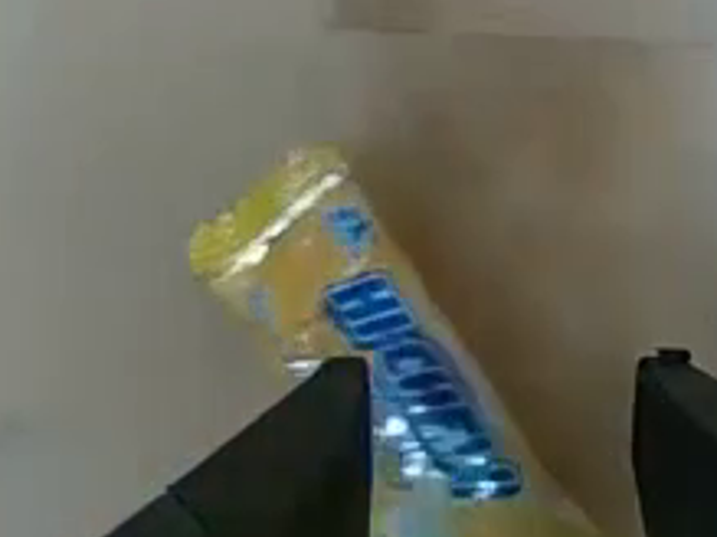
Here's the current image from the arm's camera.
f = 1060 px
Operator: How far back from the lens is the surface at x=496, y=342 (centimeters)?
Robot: 12.4 centimeters
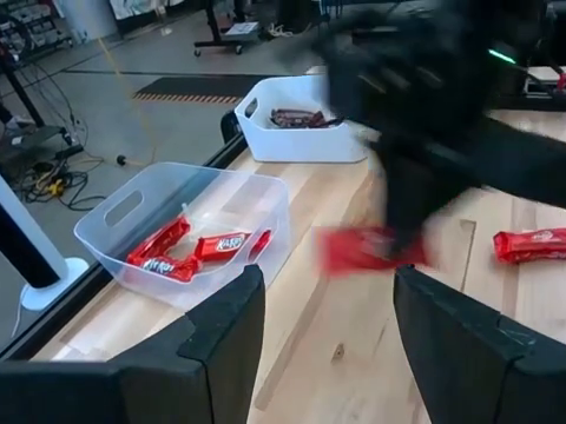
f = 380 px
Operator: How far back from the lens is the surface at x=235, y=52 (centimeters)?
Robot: 422.9 centimeters
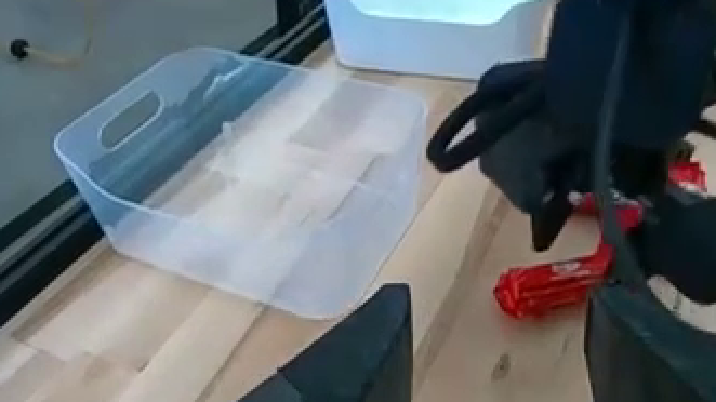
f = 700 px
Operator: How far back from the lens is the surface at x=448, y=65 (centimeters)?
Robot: 59.9 centimeters
